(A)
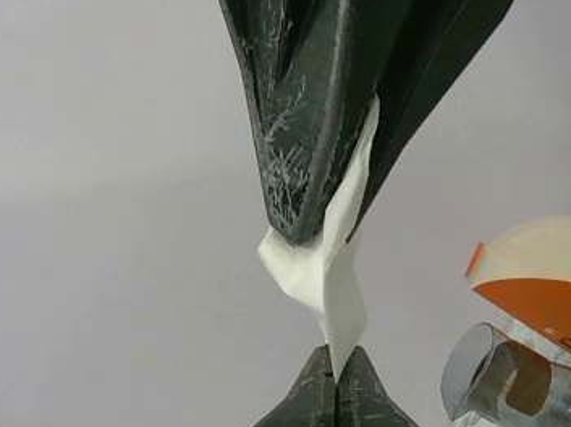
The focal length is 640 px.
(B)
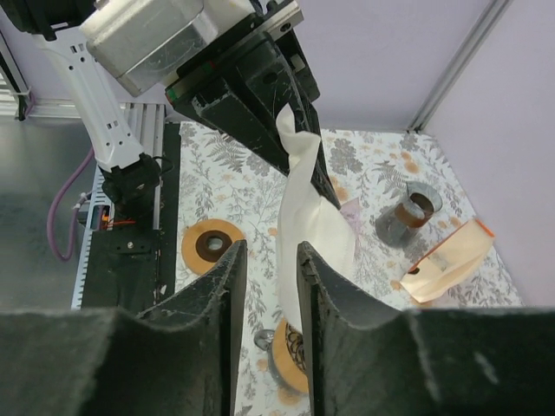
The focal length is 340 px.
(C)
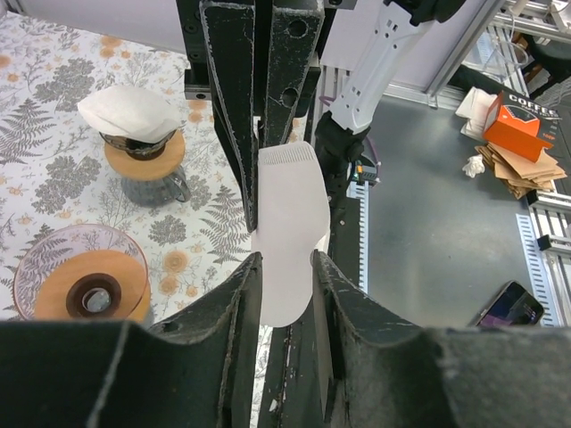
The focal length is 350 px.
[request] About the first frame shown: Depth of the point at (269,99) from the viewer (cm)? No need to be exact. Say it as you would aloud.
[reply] fourteen centimetres
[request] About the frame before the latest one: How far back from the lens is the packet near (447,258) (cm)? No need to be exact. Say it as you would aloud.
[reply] sixty-two centimetres
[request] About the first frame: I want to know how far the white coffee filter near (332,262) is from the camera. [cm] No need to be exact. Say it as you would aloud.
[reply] fourteen centimetres
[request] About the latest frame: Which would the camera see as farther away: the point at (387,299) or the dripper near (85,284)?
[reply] the point at (387,299)
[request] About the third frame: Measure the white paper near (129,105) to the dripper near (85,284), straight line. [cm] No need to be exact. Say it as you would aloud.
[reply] twenty-five centimetres
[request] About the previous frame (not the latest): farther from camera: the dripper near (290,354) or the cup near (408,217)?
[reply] the cup
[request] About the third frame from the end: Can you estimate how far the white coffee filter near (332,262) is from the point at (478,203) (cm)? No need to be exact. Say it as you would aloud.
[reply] sixty-four centimetres
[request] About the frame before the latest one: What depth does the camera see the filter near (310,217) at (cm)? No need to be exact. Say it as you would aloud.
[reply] twenty-one centimetres
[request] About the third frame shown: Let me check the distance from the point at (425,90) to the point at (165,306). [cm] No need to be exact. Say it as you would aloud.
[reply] eighty centimetres
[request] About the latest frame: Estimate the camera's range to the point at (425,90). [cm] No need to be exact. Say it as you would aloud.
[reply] eighty-nine centimetres
